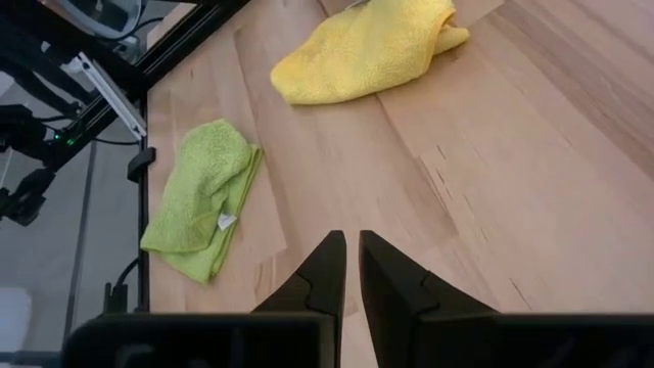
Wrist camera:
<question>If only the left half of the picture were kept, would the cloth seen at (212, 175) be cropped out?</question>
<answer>No</answer>
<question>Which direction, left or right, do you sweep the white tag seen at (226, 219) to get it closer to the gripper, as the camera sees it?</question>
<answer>Right</answer>
